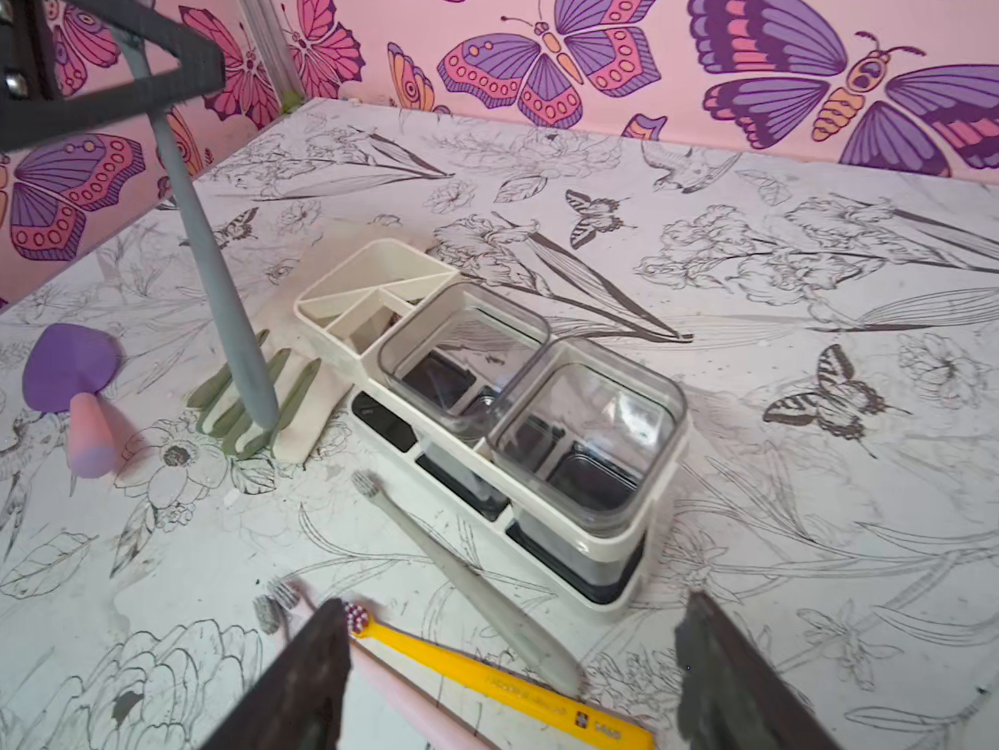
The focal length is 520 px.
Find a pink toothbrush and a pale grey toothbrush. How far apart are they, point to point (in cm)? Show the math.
Pink toothbrush: pixel (462, 748), depth: about 25.0 cm
Pale grey toothbrush: pixel (544, 655), depth: about 26.8 cm
Gap across the image: about 5.2 cm
Depth gap = 26.8 - 25.0 = 1.8 cm
Straight-line distance = sqrt(gap across the image^2 + depth gap^2) = sqrt(5.2^2 + 1.8^2) = 5.5 cm
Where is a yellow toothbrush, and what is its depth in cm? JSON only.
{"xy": [600, 729], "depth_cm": 24.4}
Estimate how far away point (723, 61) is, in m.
0.562
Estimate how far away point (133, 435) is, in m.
0.405
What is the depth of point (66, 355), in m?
0.455
